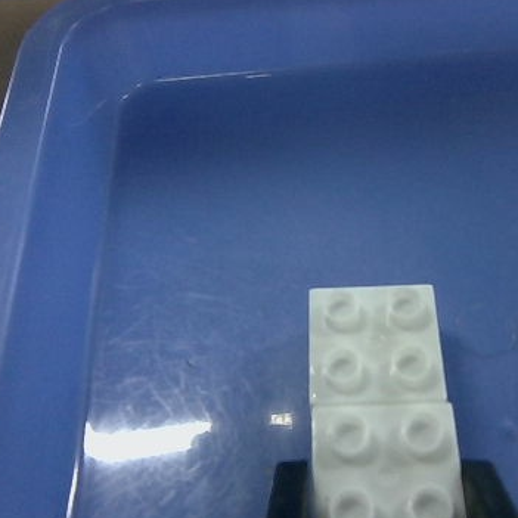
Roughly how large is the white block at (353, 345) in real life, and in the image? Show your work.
Real span ~ 3.2 cm
Endpoints: (308, 347), (438, 343)
Span in the image = sqrt((438 - 308)**2 + (347 - 343)**2) = 130 px
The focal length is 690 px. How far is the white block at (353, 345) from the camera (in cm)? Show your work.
Distance = focal length * real span / span in the image = 690 * 3.2 / 130 = 17.0 cm
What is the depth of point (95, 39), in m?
0.237
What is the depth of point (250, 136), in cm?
23.8
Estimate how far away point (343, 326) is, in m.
0.170
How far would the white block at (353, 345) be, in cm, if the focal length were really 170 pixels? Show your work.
Distance = focal length * real span / span in the image = 170 * 3.2 / 130 = 4.2 cm
